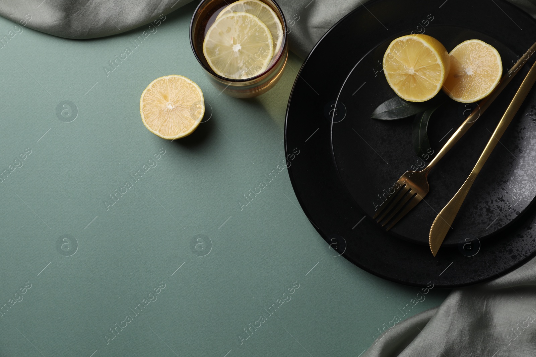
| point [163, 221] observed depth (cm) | 51.0 |
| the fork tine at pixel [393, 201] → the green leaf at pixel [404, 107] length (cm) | 9.0 |
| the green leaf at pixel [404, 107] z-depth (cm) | 45.0 |
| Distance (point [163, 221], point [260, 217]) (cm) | 10.4 |
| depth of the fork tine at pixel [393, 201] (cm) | 45.2 |
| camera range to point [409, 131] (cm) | 45.8 |
